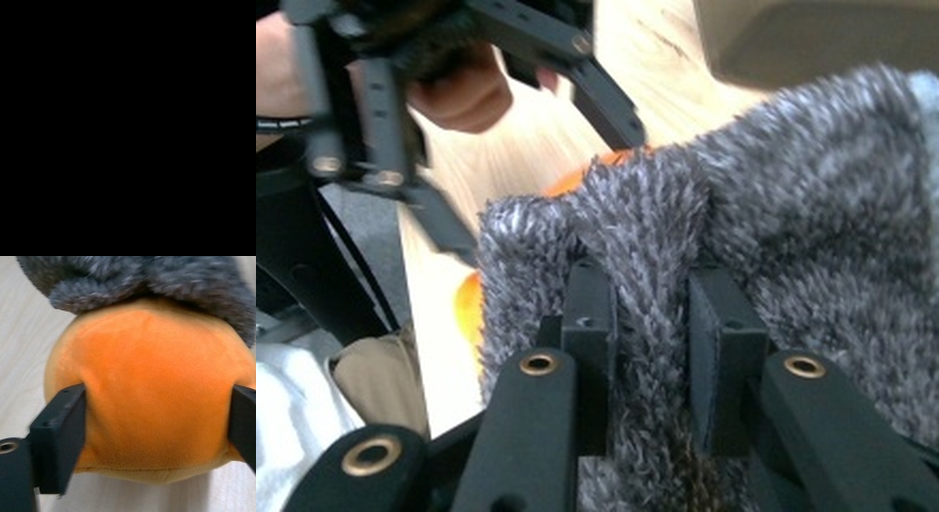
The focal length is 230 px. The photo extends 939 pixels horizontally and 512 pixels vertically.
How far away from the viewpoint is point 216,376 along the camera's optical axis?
0.086 meters

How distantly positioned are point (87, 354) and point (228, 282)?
0.070m

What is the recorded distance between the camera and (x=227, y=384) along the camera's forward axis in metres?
0.088

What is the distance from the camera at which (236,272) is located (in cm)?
10.2

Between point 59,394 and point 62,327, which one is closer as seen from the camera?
point 59,394

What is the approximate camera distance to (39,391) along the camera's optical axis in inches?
9.27

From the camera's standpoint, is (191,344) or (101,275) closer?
(191,344)

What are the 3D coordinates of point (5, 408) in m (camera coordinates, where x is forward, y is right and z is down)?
(0.227, -0.118, 0.023)

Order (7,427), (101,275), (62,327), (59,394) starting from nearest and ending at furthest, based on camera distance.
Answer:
(59,394) < (101,275) < (7,427) < (62,327)

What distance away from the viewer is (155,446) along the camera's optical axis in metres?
0.088

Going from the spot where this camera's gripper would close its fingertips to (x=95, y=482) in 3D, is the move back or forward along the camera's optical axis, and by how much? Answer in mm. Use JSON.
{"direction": "forward", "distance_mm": 63}

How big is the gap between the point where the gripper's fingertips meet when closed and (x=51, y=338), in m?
0.210

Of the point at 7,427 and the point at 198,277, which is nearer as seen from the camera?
the point at 198,277

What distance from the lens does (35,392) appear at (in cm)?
23.5

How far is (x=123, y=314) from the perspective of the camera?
0.091 metres

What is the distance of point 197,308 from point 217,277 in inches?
0.53

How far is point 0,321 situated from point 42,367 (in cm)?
11.8

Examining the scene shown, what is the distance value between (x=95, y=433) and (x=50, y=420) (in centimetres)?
2.7

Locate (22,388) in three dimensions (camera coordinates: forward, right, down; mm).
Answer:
(240, -107, 5)

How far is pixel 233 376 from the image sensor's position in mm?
89

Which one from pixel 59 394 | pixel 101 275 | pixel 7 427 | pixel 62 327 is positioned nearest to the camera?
pixel 59 394

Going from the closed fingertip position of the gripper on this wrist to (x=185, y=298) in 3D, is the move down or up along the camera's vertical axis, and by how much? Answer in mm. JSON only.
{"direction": "up", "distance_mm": 41}

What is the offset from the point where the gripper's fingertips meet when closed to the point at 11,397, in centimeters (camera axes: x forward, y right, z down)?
(12.1, -13.0, 0.6)

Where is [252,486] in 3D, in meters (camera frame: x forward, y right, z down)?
(0.161, 0.089, 0.074)

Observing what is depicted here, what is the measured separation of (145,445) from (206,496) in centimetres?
10.5

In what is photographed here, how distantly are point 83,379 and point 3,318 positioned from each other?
11.31 inches

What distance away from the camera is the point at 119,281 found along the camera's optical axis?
4.16 inches
